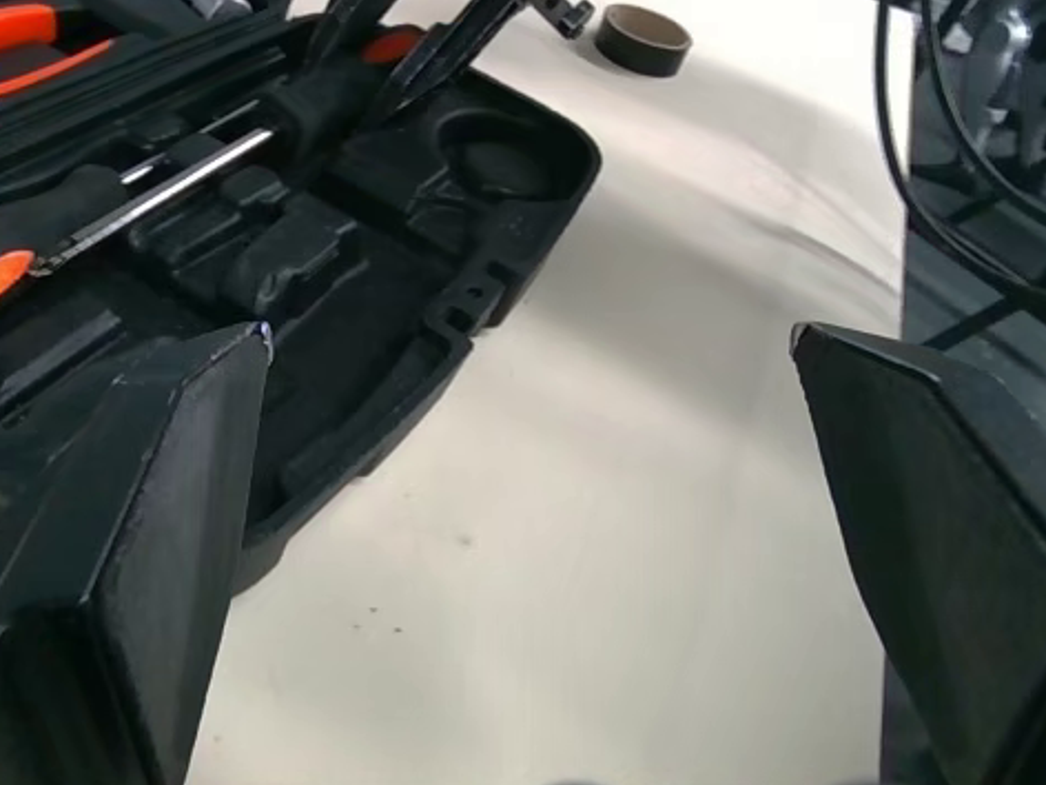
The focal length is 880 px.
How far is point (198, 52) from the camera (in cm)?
30.5
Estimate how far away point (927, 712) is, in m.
0.07
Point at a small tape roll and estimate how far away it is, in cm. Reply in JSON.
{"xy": [637, 38], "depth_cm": 45.3}
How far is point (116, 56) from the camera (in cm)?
28.4
